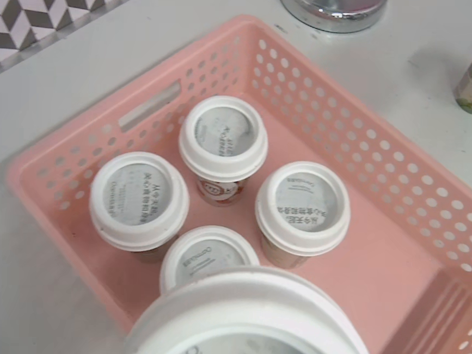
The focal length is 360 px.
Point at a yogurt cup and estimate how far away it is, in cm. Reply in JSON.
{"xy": [304, 196], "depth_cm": 29.0}
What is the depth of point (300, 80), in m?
0.356
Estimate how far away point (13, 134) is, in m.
0.380
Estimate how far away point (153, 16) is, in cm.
46.2
